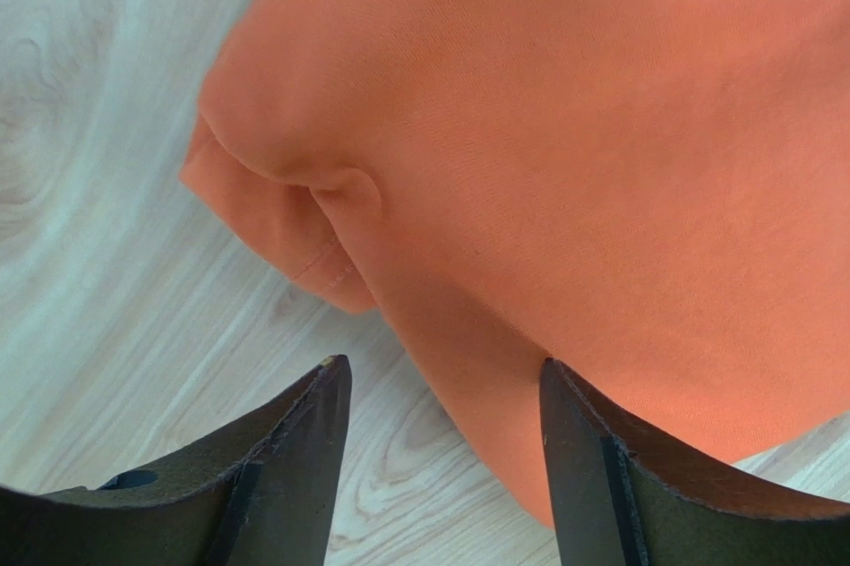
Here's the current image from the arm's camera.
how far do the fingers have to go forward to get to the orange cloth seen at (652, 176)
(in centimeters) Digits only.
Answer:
3.4
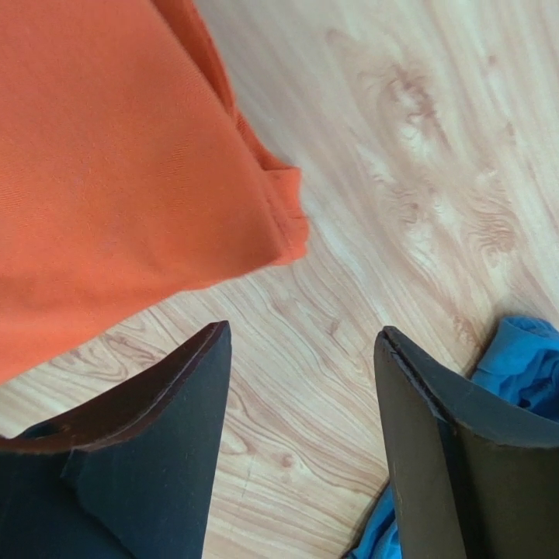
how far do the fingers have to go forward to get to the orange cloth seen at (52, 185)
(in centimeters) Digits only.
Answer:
5.6
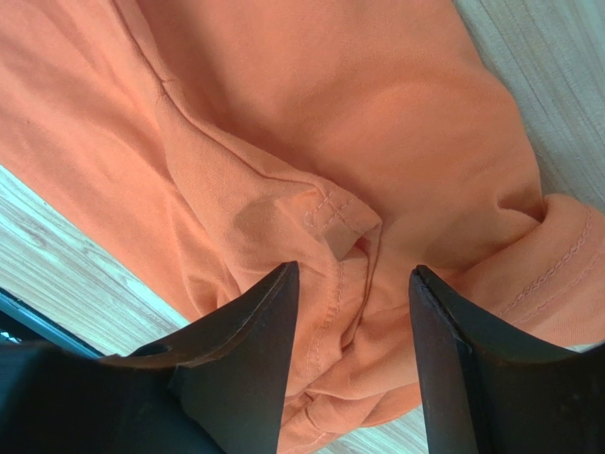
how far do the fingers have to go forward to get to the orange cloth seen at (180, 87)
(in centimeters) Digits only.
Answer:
4.4
